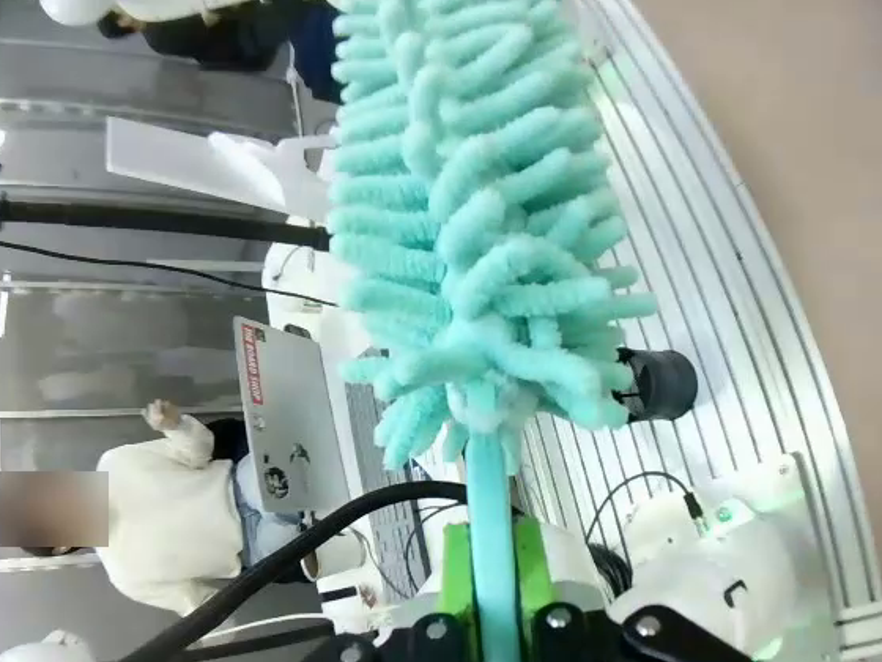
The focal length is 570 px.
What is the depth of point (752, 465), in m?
0.456
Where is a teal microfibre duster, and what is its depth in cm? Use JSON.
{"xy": [474, 216], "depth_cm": 11.2}
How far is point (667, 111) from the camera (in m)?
0.525
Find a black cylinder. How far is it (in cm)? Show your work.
Position in the image: (663, 393)
Endpoints: (655, 417), (657, 351)
Size in the image = √((657 − 655)² + (417 − 351)²) = 66 px
True size ≈ 5.9 cm
Distance = focal length × true size / size in the image = 570 × 5.9 / 66 = 51.0 cm
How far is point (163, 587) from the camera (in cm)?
150.9
